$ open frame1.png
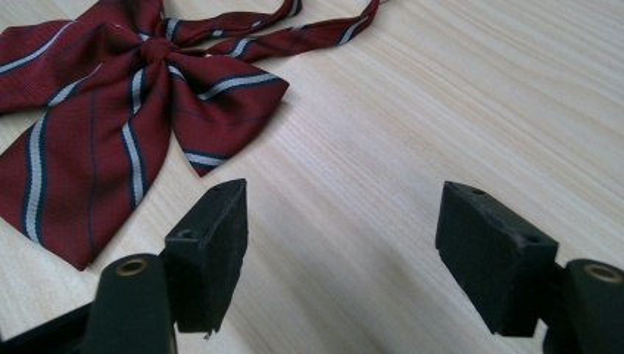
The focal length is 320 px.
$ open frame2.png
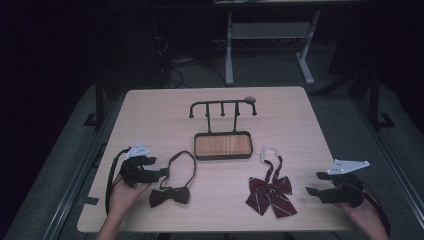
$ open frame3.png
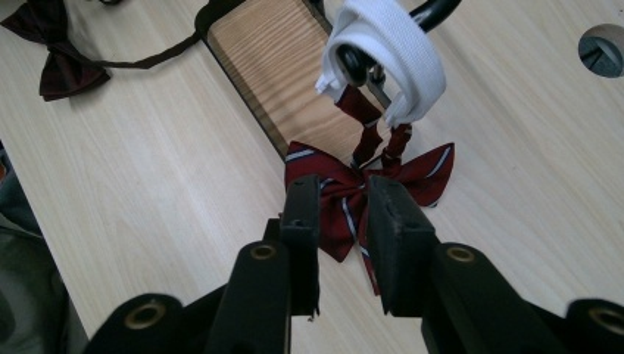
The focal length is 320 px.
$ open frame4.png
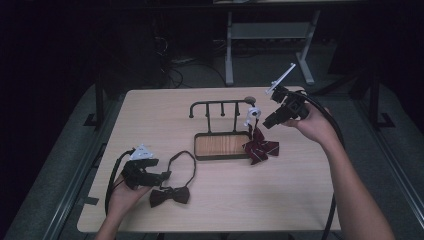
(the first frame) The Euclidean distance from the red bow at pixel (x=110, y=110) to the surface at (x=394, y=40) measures 5.8 inches.
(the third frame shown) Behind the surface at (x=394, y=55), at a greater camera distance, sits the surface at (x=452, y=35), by 7.8 inches.
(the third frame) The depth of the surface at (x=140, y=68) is 12.0 inches.
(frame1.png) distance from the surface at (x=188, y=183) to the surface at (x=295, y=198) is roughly 1.9 inches
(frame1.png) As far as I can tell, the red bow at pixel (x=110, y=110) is 5.9 inches from the camera.
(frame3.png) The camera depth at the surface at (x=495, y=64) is 11.1 inches.
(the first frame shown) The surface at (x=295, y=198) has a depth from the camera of 5.4 inches.
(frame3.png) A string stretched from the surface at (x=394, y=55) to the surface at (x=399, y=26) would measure 0.3 inches.
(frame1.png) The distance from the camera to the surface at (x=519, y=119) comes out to 6.0 inches.
